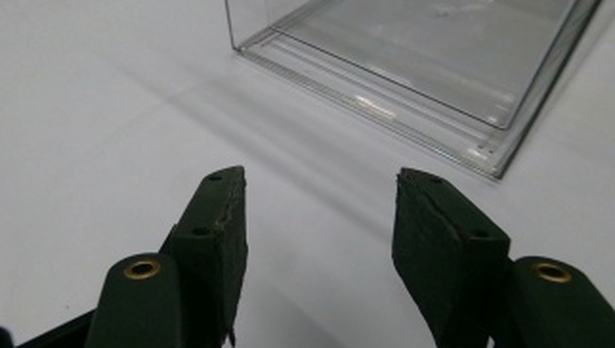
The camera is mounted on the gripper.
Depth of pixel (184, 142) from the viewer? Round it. About 8 in from the camera.
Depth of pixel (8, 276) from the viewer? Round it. About 6 in from the camera.
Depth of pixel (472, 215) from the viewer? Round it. About 3 in from the camera.
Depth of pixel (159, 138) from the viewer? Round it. About 8 in from the camera.
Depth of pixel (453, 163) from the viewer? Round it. About 7 in from the camera.
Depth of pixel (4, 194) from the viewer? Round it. About 7 in from the camera.
